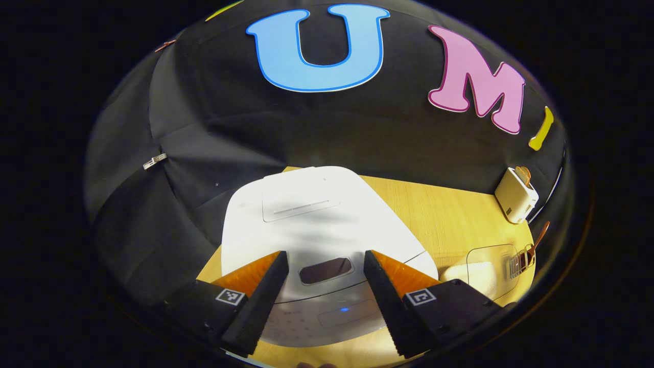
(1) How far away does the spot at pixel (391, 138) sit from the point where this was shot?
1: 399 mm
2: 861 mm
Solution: 1
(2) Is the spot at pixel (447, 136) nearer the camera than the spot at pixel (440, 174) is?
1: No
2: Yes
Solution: 2
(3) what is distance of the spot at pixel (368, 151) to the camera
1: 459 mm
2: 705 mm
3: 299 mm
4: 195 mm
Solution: 1
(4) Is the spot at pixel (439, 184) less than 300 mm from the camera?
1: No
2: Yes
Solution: 1
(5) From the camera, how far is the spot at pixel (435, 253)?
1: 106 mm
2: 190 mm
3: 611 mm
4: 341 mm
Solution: 4
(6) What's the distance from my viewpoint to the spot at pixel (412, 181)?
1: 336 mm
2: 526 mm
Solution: 2
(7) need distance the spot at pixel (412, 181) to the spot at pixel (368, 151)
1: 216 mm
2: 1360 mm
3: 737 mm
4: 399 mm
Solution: 1
